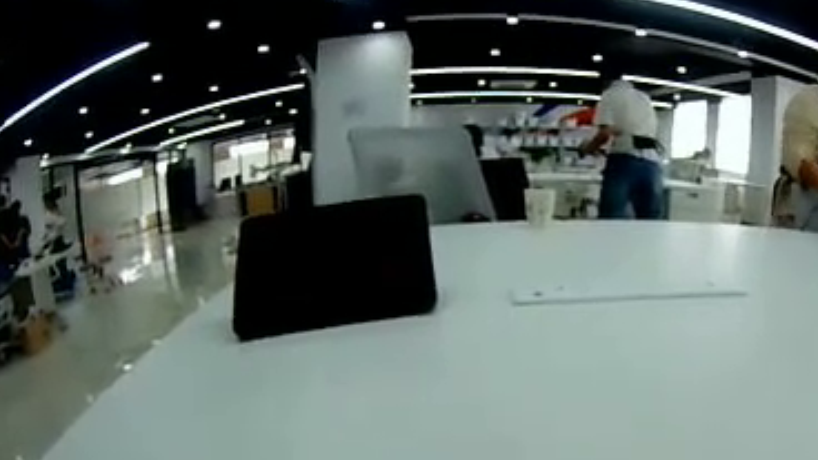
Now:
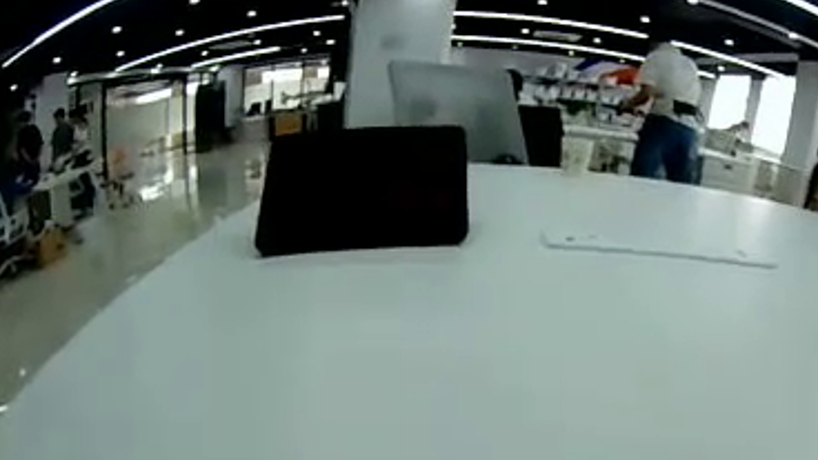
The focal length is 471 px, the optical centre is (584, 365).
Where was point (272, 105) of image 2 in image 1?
[242, 179]
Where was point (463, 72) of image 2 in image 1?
[422, 133]
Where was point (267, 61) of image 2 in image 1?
[233, 135]
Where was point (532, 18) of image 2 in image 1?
[487, 70]
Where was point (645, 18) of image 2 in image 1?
[597, 56]
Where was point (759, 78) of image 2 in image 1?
[715, 102]
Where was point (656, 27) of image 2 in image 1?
[609, 64]
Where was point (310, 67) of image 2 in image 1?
[275, 138]
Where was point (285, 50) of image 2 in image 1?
[250, 122]
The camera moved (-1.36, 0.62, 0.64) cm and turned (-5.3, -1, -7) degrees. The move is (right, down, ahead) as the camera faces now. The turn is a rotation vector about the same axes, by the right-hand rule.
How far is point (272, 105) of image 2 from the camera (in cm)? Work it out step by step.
Same point in image 1: (242, 179)
Lens distortion: too large to triangulate
Depth ≈ 403.4 cm
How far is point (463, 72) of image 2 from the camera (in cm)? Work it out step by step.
Same point in image 1: (422, 133)
Lens distortion: too large to triangulate
Depth ≈ 110.1 cm
